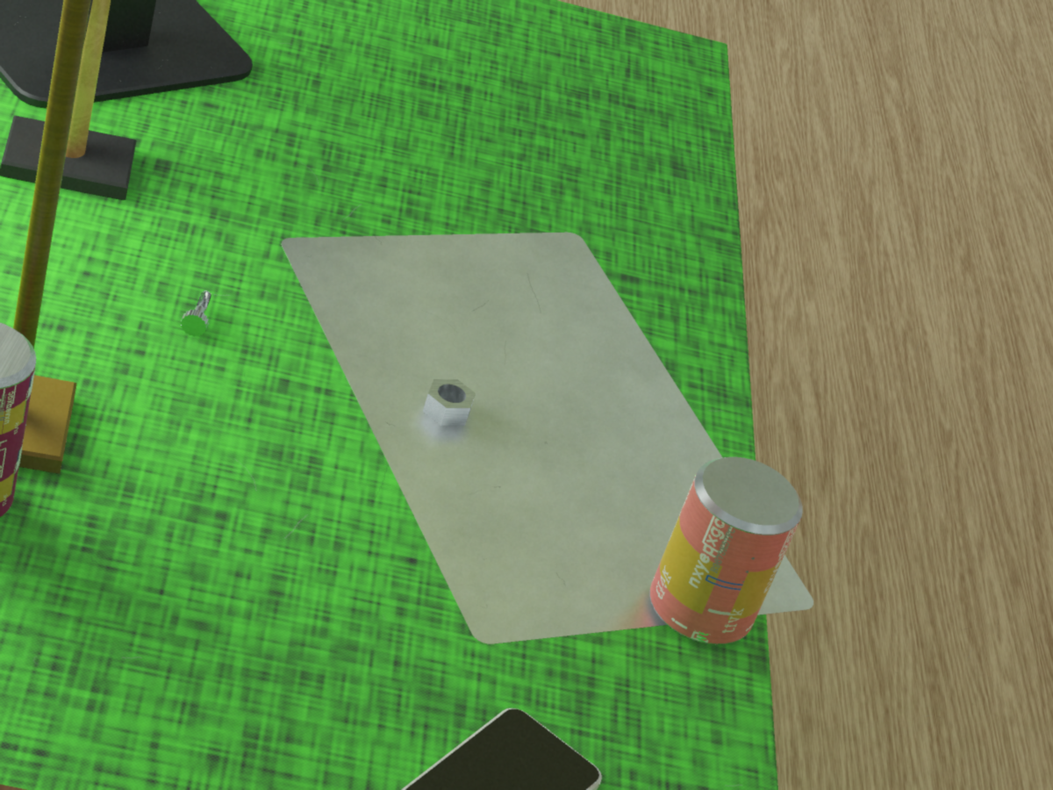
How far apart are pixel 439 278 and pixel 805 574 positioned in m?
1.01

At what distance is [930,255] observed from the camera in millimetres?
3280

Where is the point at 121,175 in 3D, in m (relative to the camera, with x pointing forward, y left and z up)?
(1.736, 0.311, 0.169)

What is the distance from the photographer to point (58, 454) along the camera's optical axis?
4.839ft

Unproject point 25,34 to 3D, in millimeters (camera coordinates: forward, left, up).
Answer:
(1864, 413, 297)

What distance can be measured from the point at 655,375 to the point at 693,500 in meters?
0.28

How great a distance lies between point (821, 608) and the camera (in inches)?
102.57

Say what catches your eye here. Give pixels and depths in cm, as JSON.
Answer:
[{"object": "nut", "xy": [448, 402], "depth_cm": 162.0}, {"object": "can", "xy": [725, 549], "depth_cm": 146.3}]

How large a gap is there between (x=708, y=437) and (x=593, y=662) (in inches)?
10.96

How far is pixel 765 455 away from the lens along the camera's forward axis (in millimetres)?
2805

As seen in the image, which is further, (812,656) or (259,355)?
(812,656)

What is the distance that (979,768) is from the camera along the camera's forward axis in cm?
246.6

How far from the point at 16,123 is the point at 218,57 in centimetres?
22.4

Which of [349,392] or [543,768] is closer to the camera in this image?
[543,768]

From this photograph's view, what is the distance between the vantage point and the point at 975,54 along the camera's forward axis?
150.84 inches

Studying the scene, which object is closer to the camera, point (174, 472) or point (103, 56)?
point (174, 472)

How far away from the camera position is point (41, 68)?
6.010ft

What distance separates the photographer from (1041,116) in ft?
12.20
